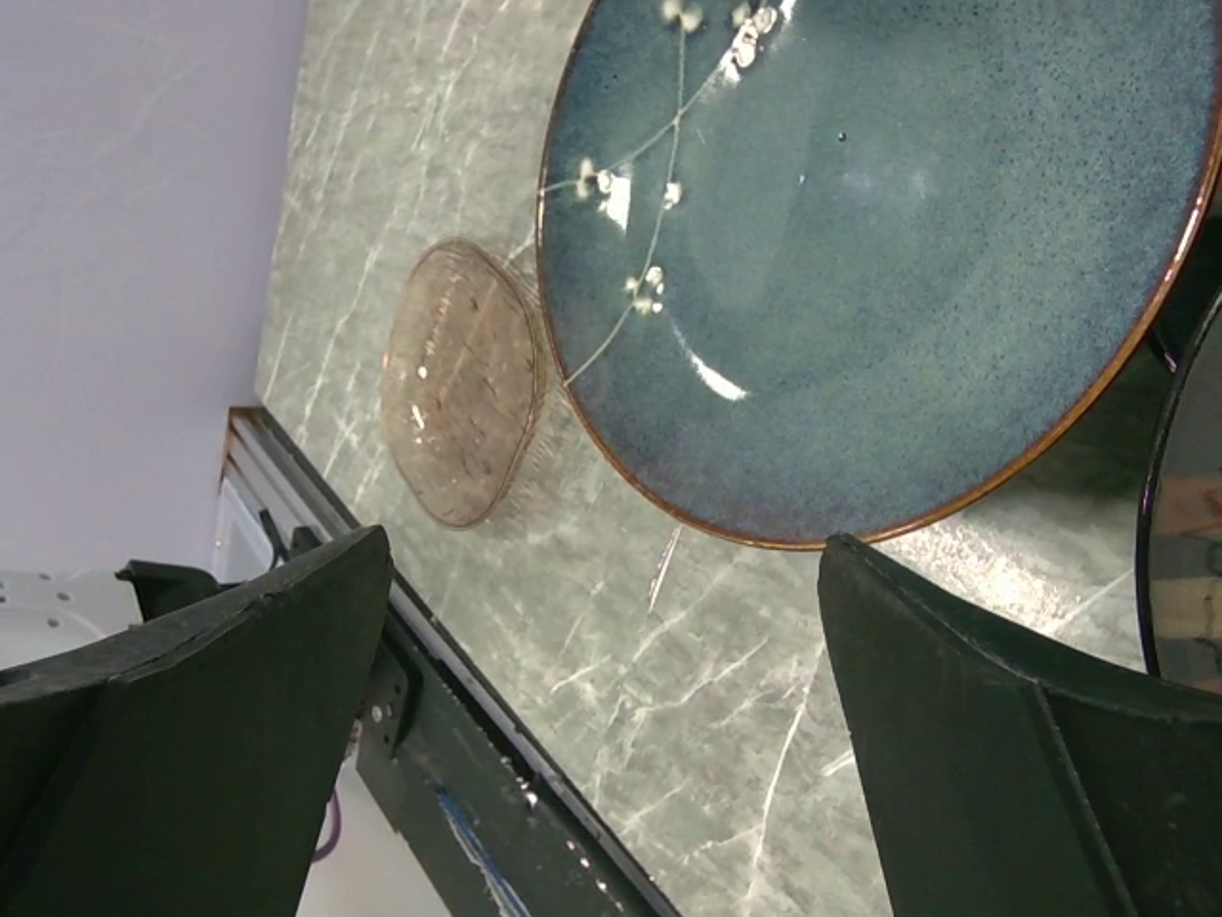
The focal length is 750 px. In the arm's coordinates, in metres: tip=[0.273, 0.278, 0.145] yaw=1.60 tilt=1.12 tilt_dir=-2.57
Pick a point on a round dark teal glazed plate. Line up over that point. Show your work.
Round dark teal glazed plate: at (860, 239)
Spot straight below the gripper: (918, 515)
Error right in the image ≈ 0.001 m
Error up in the image ≈ 0.081 m
Image right, in the arm's axes = (cos(yaw), sin(yaw)) = (cos(1.60), sin(1.60)) = (-0.029, 1.000)
Image up, in the arm's axes = (-sin(yaw), cos(yaw)) = (-1.000, -0.029)
Move = error right * image right + error up * image up = 0.001 * (-0.029, 1.000) + 0.081 * (-1.000, -0.029) = (-0.081, -0.001) m
Target = tip + move = (0.273, 0.278) + (-0.081, -0.001) = (0.192, 0.277) m
Length of the move = sqrt((-0.081)^2 + (-0.001)^2) = 0.081 m
Lined up before moving (within 0.02 m)? 0.081 >= 0.02, so no
